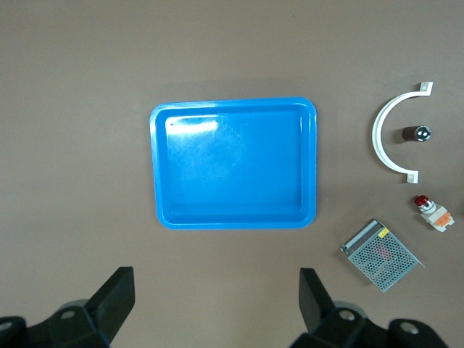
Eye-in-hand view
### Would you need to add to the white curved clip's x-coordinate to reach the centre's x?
no

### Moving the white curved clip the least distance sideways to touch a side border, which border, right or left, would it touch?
right

